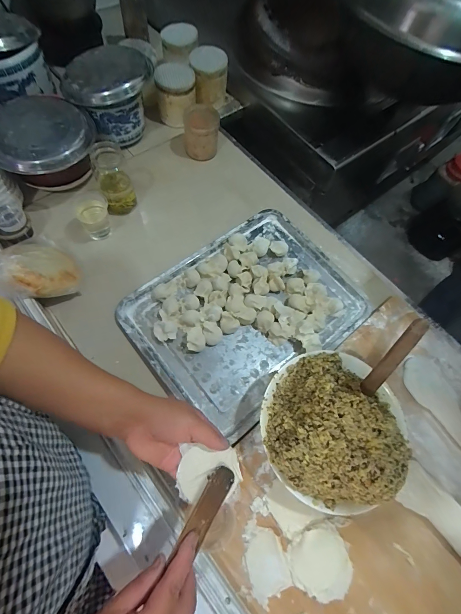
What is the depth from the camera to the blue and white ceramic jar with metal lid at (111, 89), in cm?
69.8
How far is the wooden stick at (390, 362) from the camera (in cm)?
47.1
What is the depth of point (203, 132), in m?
0.702
